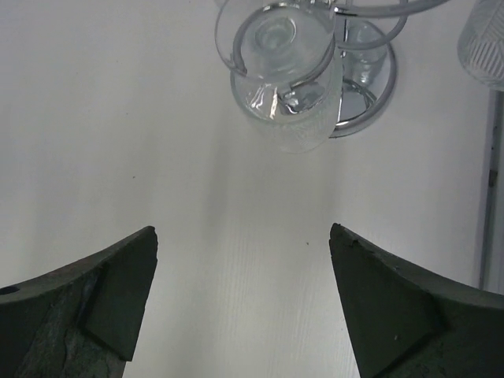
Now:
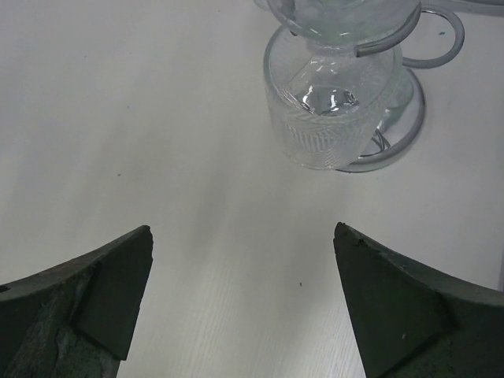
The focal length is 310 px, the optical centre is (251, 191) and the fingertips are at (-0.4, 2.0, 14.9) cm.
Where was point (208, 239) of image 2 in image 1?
[217, 219]
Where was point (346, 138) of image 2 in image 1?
[315, 126]
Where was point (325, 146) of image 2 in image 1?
[300, 138]
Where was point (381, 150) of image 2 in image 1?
[366, 107]
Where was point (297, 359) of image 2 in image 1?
[314, 308]
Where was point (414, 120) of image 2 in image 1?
[388, 78]
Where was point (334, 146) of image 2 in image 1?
[307, 134]
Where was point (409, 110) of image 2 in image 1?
[384, 67]
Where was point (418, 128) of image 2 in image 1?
[392, 86]
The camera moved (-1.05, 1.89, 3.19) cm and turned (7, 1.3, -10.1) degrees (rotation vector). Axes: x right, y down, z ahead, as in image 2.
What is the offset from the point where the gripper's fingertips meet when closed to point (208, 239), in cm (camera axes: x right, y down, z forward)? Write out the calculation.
Match in image 1: (217, 219)
Lens distortion: small
Corrected for the turn = (217, 219) rotated by (-7, -1.3, 10.1) degrees = (201, 251)
Parallax in y = 251 - 239 = 12 px
Pixels from centre = 251 - 191 = 60 px
Depth = (focal length * move down - pixels from centre * move ahead) / parallax = (310 * 1.89 - 60 * 3.19) / 12 = (585.9 - 191.4) / 12 = 394.5 / 12 = 32.9 cm
Right of the camera = (x - centre x) * depth / focal length = (208 - 251) * 32.9 / 310 = -4.6 cm
Down from the camera = (y - centre y) * depth / focal length = (239 - 191) * 32.9 / 310 = 5.1 cm
Offset = (right, down, depth) - fingertips = (-4.6, 5.1, 32.9) - (-0.4, 2.0, 14.9) = (-4.2, 3.1, 18.0) cm
Between the fingers? no
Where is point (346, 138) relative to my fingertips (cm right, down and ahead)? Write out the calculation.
Match in image 1: (315, 126)
Lens distortion: small
Corrected for the turn = (315, 126) rotated by (-7, -1.3, 10.1) degrees = (314, 176)
Parallax in y = 176 - 138 = 38 px
Pixels from centre = 176 - 191 = -15 px
Depth = (focal length * move down - pixels from centre * move ahead) / parallax = (310 * 1.89 - (-15) * 3.19) / 38 = (585.9 - (-47.85)) / 38 = 633.75 / 38 = 16.7 cm
Right of the camera = (x - centre x) * depth / focal length = (346 - 251) * 16.7 / 310 = 5.1 cm
Down from the camera = (y - centre y) * depth / focal length = (138 - 191) * 16.7 / 310 = -2.9 cm
Offset = (right, down, depth) - fingertips = (5.1, -2.9, 16.7) - (-0.4, 2.0, 14.9) = (5.5, -4.9, 1.8) cm
Between the fingers? no
